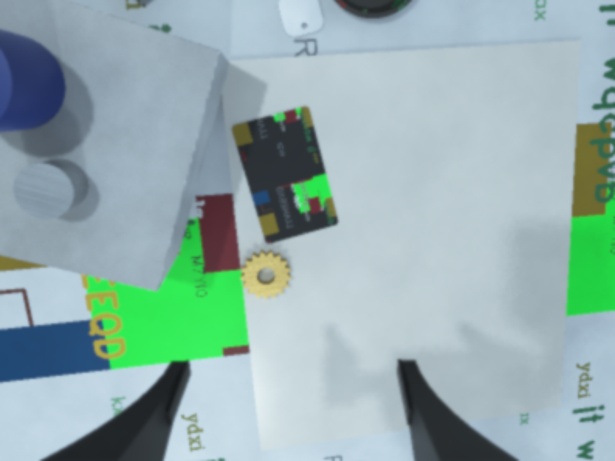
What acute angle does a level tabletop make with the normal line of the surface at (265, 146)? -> ~90°
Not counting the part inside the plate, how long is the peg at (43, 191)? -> ~2.0 centimeters
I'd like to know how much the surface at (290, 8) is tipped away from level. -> ~0°
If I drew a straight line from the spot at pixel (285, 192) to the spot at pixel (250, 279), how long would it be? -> ~6.6 centimeters
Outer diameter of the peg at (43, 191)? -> ~2.6 centimeters
